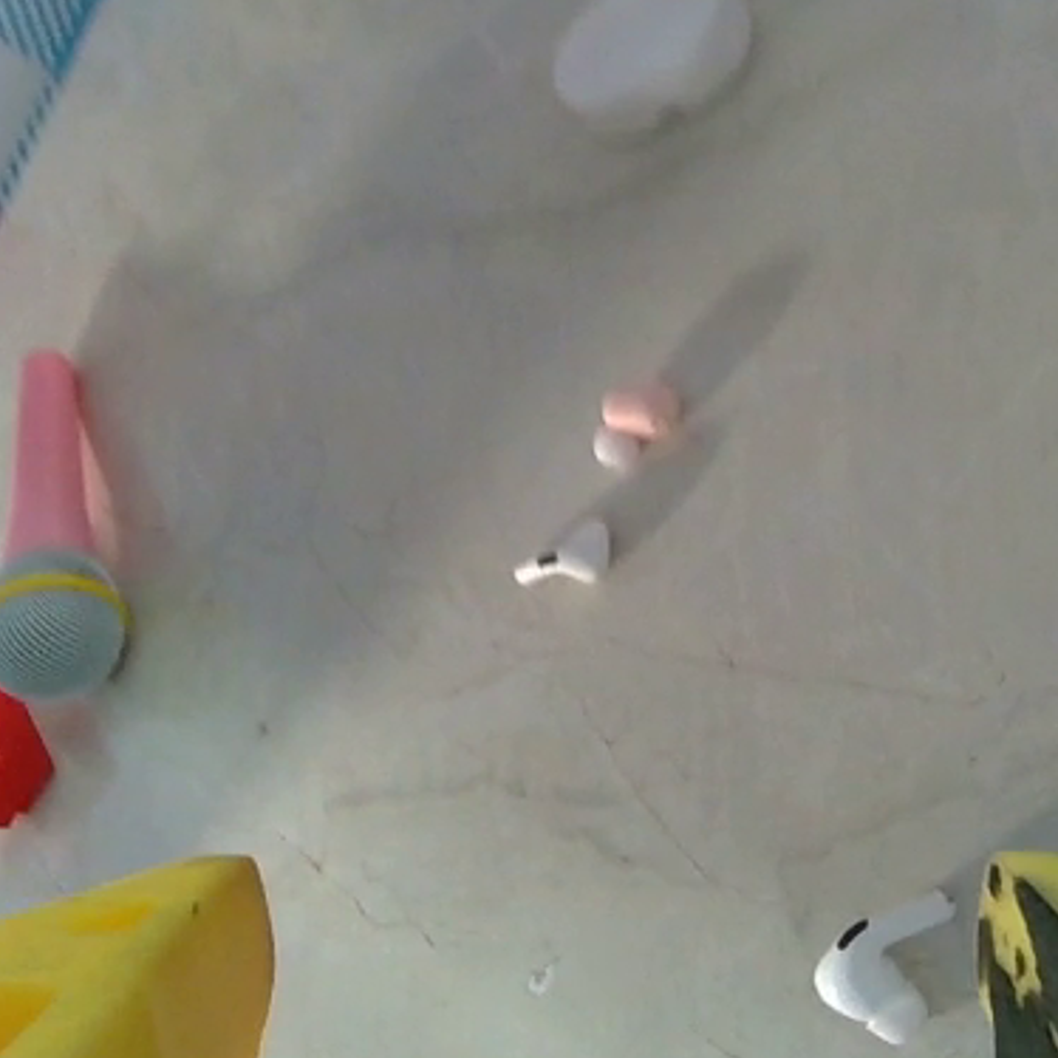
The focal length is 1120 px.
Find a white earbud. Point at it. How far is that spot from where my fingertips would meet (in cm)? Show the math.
Where the fingertips would meet: pixel (621, 912), depth: about 9.3 cm
White earbud: pixel (858, 977), depth: about 22.0 cm
Ahead = object depth - fingertip depth = 22.0 - 9.3 = 12.7 cm
Right of the fingertips: about 4.9 cm
Down from the fingertips: about 6.1 cm
Straight-line distance = sqrt(ahead^2 + right^2 + down^2) = sqrt(12.7^2 + 4.9^2 + 6.1^2) = 14.9 cm
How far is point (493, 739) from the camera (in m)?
0.308
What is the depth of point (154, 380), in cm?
46.8
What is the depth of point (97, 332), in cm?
50.8
